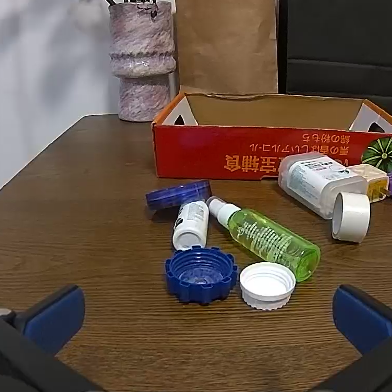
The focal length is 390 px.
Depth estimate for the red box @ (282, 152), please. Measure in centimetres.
About 45.7 cm.

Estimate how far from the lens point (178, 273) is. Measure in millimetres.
About 289 mm.

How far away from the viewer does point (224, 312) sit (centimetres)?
About 26.9 cm.

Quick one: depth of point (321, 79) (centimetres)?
About 70.9 cm.

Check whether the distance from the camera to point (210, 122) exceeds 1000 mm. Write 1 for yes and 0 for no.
0

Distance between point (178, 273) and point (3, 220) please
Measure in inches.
About 9.3 in.

